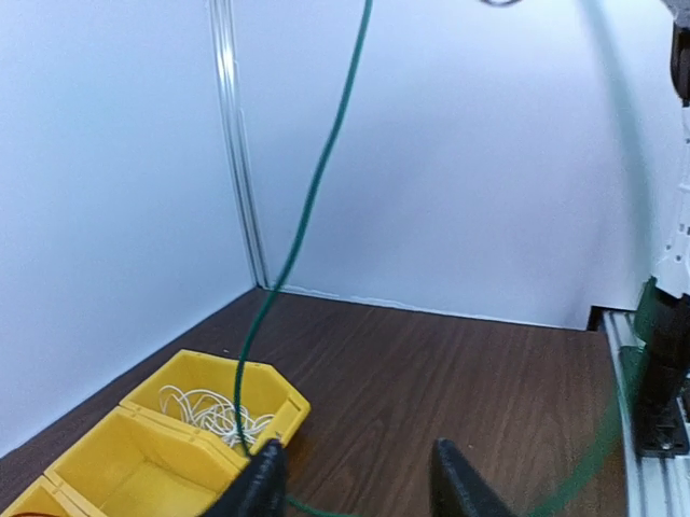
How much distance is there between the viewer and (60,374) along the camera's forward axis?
0.430 metres

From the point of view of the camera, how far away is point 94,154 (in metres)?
0.463

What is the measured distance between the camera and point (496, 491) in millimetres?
276

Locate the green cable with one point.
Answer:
(307, 215)

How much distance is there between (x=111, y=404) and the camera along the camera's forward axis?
0.433m

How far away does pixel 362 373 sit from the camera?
478 millimetres

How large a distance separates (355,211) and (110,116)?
47.7 cm

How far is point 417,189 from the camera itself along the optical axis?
597mm

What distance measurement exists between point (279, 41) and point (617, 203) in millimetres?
666

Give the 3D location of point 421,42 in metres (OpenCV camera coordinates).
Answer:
(0.107, -0.364, 0.497)

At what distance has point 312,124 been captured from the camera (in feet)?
2.110

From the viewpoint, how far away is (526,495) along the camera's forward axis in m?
0.263

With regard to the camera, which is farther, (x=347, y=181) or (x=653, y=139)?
(x=347, y=181)

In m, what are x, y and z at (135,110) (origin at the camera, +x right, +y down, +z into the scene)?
(-0.384, -0.280, 0.515)

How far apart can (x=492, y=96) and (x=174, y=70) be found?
0.577 m

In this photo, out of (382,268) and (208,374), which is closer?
(208,374)

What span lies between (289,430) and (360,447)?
7.8cm

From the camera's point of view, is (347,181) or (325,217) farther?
(325,217)
